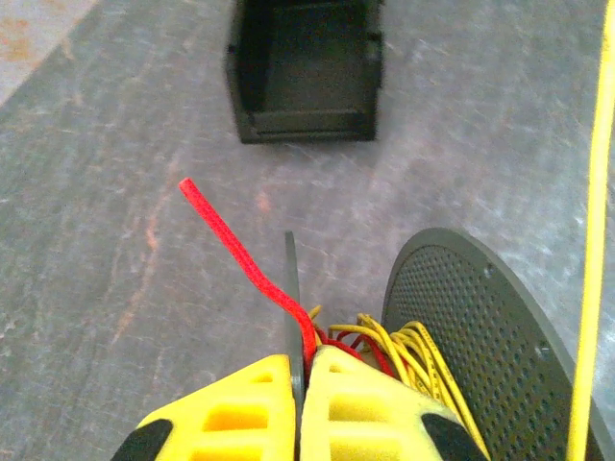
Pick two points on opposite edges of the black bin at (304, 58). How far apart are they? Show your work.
Actual size ~ 12.1 cm
Edge pixels: (227, 71), (381, 71)
Apparent size = 381 - 227 = 154 px
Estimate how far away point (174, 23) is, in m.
0.42
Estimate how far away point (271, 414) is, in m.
0.07
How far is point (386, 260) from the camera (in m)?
0.31
